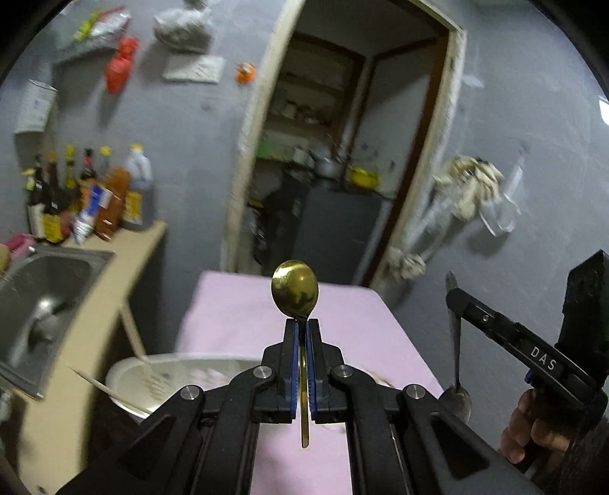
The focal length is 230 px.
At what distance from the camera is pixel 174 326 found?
89.1 centimetres

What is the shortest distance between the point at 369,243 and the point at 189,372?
1.374 meters

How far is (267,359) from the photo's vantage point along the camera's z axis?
78mm

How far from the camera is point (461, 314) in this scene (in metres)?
0.139

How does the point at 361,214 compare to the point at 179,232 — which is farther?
the point at 361,214

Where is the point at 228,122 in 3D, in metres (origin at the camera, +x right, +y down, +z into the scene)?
(-0.211, -0.422, 0.574)

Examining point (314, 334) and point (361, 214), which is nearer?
point (314, 334)

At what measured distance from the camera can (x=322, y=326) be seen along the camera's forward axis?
0.465 meters

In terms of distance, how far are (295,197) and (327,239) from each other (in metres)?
0.301

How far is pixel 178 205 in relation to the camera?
25.98 inches

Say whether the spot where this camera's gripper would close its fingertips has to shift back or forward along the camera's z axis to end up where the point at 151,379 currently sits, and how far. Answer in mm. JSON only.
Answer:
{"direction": "forward", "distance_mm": 48}

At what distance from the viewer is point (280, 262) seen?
1.503 meters

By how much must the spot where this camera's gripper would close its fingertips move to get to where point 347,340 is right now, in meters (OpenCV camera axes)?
(0.094, 0.116, 0.320)

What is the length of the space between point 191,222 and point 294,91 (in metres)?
1.638

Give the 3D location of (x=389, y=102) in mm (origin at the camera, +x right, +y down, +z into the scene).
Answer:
(618, -1129, 1253)

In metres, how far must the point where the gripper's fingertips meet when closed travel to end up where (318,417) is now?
0.074

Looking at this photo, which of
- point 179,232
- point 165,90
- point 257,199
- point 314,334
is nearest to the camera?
point 314,334

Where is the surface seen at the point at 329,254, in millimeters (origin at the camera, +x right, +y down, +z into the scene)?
(168, -64, 1375)

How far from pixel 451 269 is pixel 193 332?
0.938 metres

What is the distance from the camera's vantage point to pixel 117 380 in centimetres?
14.1

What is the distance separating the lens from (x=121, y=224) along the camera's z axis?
1.800 feet

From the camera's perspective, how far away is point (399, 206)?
3.206 ft

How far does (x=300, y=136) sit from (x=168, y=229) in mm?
1595

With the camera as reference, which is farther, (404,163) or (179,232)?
(404,163)

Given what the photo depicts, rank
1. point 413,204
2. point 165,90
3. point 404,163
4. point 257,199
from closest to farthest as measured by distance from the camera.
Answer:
point 165,90
point 413,204
point 404,163
point 257,199

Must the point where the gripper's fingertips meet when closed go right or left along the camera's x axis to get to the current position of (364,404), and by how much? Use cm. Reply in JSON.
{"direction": "right", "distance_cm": 1.8}

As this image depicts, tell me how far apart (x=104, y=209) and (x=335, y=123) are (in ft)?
6.282
